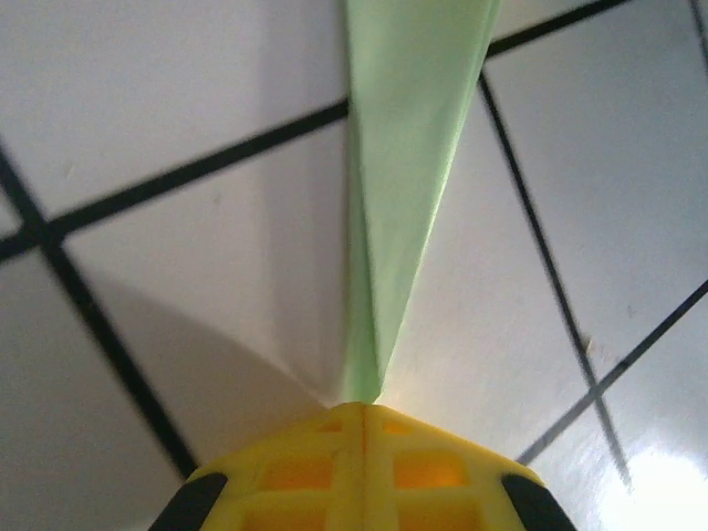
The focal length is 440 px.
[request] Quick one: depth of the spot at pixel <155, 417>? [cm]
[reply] 8
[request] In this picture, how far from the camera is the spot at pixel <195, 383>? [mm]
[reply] 81
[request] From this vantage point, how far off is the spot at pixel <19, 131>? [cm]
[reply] 7
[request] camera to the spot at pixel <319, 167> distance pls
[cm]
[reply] 9
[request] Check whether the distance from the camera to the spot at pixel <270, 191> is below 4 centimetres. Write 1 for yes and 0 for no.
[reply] 0
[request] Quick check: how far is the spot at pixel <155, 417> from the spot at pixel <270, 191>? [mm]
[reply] 47
